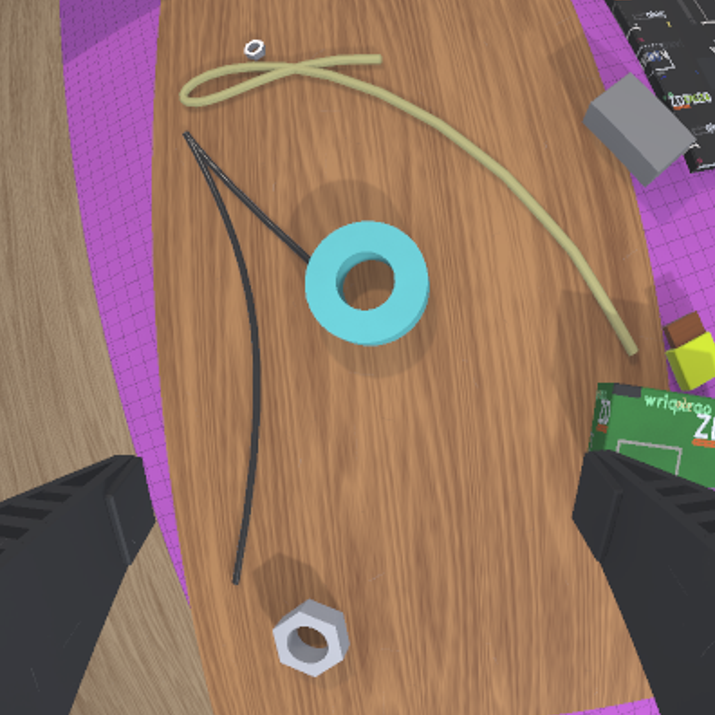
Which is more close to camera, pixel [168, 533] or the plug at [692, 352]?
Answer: The plug at [692, 352]
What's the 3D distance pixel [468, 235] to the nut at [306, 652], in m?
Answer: 0.263 meters
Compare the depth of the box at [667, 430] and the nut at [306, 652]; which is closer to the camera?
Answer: The box
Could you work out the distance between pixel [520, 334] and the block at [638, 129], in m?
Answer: 0.138 meters
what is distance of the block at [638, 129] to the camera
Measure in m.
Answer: 0.248 meters
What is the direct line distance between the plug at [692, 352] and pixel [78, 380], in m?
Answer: 1.222 meters
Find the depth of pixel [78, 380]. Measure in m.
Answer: 1.128 meters
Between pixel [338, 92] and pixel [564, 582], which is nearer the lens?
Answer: Pixel [564, 582]
